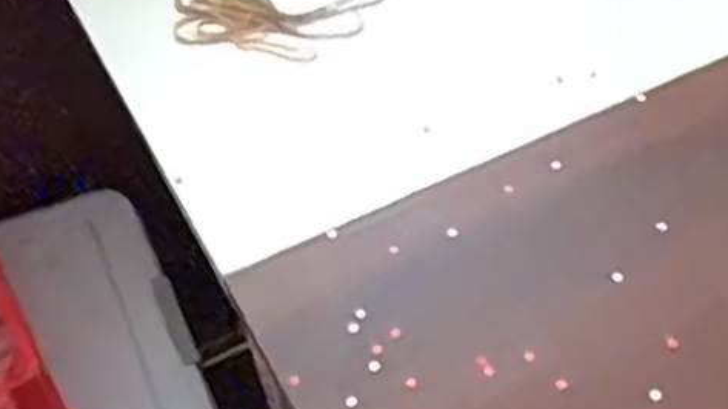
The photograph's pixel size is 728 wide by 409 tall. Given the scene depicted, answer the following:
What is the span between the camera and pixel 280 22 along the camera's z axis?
0.652m

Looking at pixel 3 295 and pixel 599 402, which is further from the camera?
pixel 3 295

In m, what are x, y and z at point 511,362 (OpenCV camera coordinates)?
(0.069, 0.074, 0.458)

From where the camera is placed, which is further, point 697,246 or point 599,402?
point 697,246

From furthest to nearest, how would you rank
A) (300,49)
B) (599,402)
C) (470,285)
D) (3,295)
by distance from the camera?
(3,295)
(300,49)
(470,285)
(599,402)

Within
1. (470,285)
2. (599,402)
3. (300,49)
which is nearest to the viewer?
(599,402)

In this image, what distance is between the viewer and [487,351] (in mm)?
461

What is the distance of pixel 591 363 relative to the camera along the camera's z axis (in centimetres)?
45.4

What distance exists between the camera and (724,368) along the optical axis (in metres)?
0.444

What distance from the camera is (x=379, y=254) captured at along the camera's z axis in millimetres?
507

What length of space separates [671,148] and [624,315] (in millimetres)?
119

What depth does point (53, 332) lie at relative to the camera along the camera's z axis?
1227mm

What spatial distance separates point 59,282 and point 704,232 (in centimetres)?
88.1

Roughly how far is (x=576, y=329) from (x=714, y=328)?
0.211ft

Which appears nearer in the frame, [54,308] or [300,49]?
[300,49]

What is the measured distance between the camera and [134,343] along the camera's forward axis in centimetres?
124.6

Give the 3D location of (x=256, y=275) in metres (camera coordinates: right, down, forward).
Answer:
(-0.055, 0.037, 0.506)

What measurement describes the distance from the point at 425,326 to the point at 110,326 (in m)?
0.842

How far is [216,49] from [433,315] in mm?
260

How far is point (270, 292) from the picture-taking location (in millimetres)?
496

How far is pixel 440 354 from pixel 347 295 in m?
0.059

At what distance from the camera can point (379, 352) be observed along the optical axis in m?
0.466

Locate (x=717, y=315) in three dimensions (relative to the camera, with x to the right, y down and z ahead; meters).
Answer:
(0.168, 0.053, 0.462)
